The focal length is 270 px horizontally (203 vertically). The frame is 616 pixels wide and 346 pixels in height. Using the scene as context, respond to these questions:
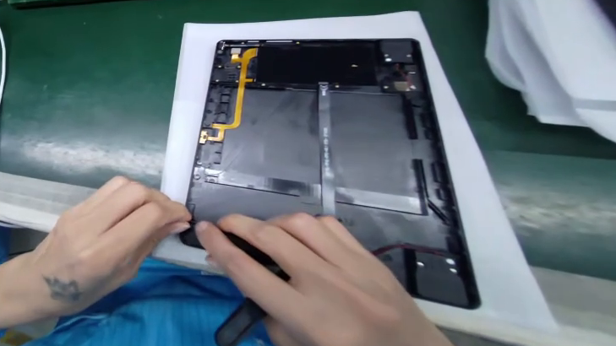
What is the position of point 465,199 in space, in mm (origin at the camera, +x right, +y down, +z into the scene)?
(81, 15, 252)

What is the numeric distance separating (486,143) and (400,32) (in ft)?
0.41

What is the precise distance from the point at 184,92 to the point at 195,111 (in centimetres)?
2.8

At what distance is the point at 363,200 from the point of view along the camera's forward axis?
24.0cm

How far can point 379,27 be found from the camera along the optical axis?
27.5 cm

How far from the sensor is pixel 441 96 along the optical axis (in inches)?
10.63

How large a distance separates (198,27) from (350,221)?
0.25 meters

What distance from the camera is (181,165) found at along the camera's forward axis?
0.682 feet

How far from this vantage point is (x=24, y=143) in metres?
0.17

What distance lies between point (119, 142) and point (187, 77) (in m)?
0.10

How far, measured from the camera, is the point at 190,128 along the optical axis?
0.21m

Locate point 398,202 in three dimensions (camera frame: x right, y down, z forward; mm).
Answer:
(49, 22, 247)

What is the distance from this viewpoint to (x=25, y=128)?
0.579 ft

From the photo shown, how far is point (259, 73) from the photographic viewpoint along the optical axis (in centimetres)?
24.4

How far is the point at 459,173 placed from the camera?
0.26 metres

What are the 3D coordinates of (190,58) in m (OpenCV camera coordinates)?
(-0.086, -0.137, 0.230)

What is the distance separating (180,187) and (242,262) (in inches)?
2.96
